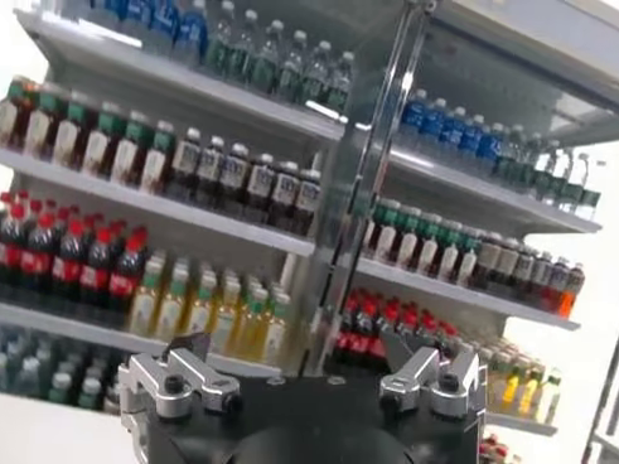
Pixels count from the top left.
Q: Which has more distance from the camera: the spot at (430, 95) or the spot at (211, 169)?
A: spot at (430, 95)
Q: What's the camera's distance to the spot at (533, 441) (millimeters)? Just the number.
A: 1952
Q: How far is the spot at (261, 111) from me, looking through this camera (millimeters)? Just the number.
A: 1165
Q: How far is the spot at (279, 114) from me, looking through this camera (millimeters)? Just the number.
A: 1172
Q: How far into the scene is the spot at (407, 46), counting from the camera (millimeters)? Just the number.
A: 1086
